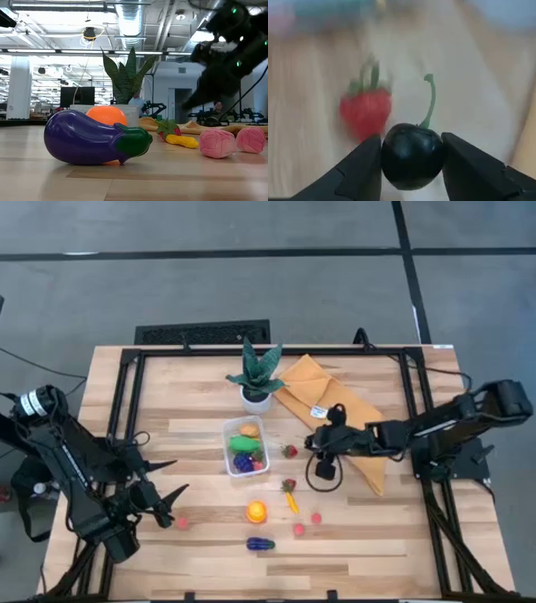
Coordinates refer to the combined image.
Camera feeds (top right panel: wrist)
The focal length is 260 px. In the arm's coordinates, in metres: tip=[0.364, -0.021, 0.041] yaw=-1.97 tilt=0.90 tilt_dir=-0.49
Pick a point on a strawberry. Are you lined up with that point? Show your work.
Strawberry: at (366, 110)
Where the gripper would land, going straight down: (412, 142)
Gap right in the image: about -0.019 m
Gap up in the image: about 0.031 m
Image right, in the arm's axes = (cos(yaw), sin(yaw)) = (cos(-1.97), sin(-1.97)) = (-0.389, -0.921)
Image up, in the arm's axes = (-sin(yaw), cos(yaw)) = (0.921, -0.389)
Move = gap right * image right + gap up * image up = -0.019 * (-0.389, -0.921) + 0.031 * (0.921, -0.389) = (0.036, 0.005) m
Target = tip + move = (0.364, -0.021) + (0.036, 0.005) = (0.400, -0.016) m
Length of the move = sqrt(0.036^2 + 0.005^2) = 0.036 m
Lined up (within 0.02 m)? 0.036 >= 0.02, so no
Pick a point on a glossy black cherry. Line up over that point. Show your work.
Glossy black cherry: at (411, 155)
Where the gripper would land, going straight down: (412, 142)
Gap right in the image: about -0.003 m
Gap up in the image: about -0.009 m
Image right, in the arm's axes = (cos(yaw), sin(yaw)) = (cos(-1.97), sin(-1.97)) = (-0.389, -0.921)
Image up, in the arm's axes = (-sin(yaw), cos(yaw)) = (0.921, -0.389)
Move = gap right * image right + gap up * image up = -0.003 * (-0.389, -0.921) + (-0.009) * (0.921, -0.389) = (-0.007, 0.006) m
Target = tip + move = (0.364, -0.021) + (-0.007, 0.006) = (0.357, -0.015) m
Length of the move = sqrt((-0.007)^2 + 0.006^2) = 0.009 m
Lined up before the move (within 0.02 m)? 0.009 < 0.02, so yes
